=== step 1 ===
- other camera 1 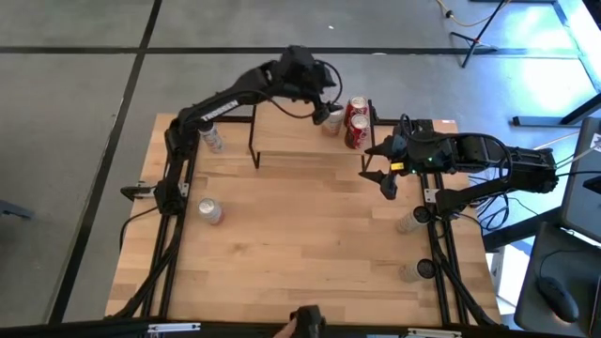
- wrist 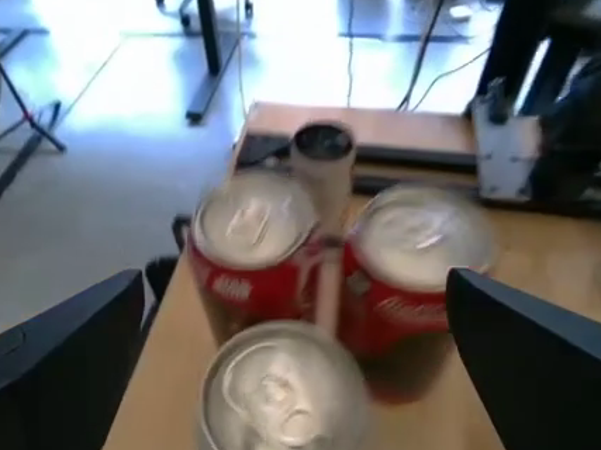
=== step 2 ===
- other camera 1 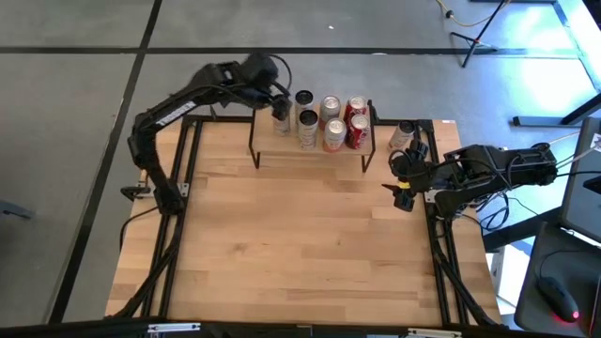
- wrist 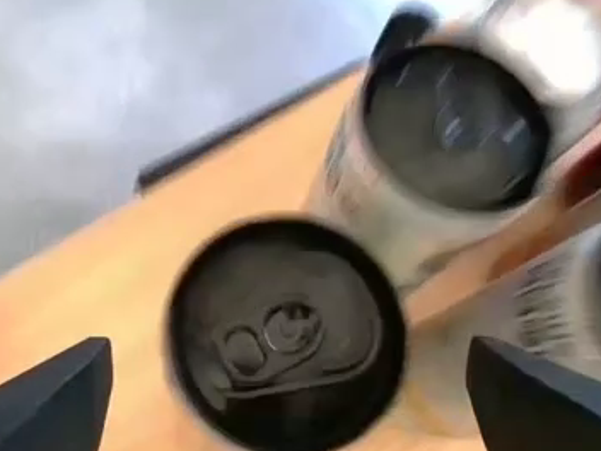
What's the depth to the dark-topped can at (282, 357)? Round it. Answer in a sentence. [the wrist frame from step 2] Measured from the camera, the dark-topped can at (282, 357) is 0.12 m away.
